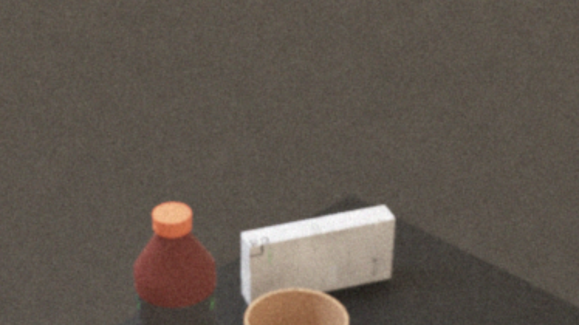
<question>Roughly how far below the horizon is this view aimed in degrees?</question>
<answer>30</answer>
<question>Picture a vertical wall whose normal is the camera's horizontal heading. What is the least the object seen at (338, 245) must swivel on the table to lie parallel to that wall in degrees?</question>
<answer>20</answer>
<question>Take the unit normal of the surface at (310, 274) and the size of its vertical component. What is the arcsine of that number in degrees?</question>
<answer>0</answer>
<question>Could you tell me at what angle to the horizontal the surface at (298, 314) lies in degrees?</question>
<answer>87</answer>
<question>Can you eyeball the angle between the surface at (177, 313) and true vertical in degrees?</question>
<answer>0</answer>
